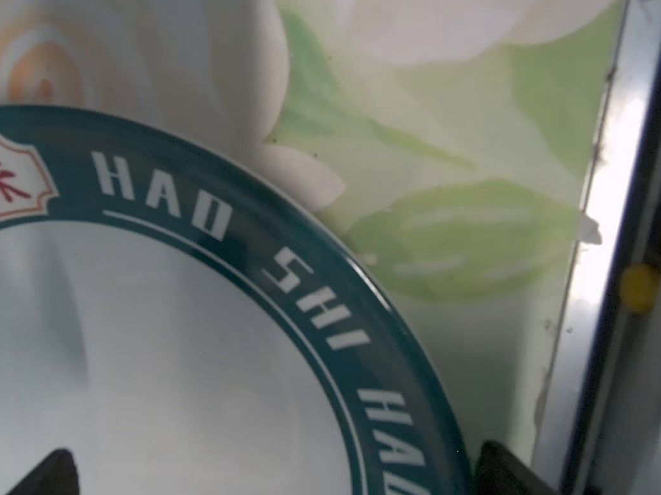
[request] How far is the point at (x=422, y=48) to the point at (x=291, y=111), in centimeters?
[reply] roughly 2.9cm
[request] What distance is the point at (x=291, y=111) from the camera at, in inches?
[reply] Depth: 3.6in.
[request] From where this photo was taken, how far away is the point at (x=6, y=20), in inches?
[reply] About 3.4in.
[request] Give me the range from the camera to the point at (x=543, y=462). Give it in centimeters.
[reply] I'd say 11.8cm.
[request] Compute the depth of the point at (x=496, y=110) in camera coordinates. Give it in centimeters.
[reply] I'd estimate 9.0cm.
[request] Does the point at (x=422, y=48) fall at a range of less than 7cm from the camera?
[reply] no
